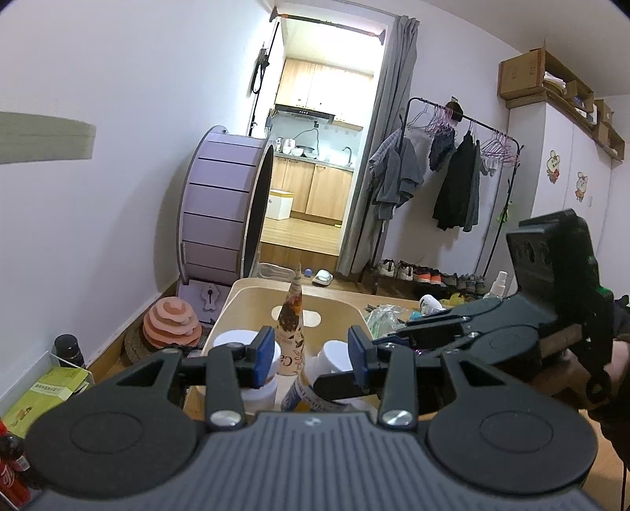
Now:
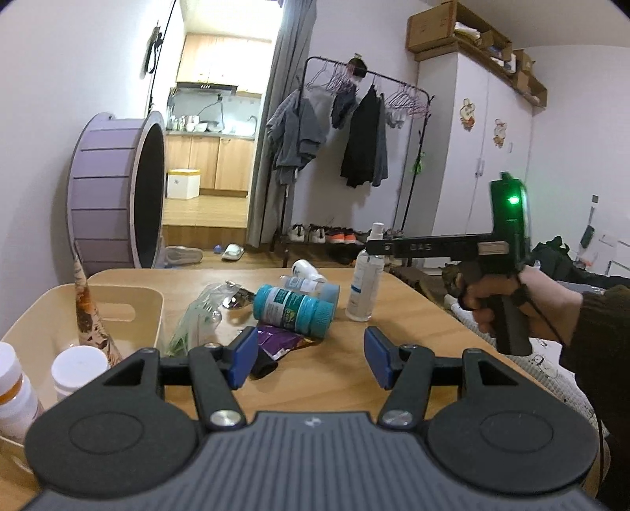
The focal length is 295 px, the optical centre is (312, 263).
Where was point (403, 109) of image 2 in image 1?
[495, 157]
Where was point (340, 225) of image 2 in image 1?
[428, 265]
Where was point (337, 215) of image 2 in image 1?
[425, 255]
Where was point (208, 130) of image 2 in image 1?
[304, 155]
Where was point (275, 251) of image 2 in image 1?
[363, 283]
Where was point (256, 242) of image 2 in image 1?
[346, 271]
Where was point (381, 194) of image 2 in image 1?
[468, 239]
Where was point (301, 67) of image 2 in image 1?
[404, 107]
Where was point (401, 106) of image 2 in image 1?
[493, 154]
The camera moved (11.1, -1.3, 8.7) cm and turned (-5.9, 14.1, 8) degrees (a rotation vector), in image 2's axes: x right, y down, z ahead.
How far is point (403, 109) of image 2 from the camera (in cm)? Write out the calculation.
Same point in image 1: (495, 157)
Lens distortion: too large to triangulate
Depth by eye: about 187.9 cm
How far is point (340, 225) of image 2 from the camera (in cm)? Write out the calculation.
Same point in image 1: (428, 265)
Lens distortion: too large to triangulate
Depth by eye: about 230.3 cm
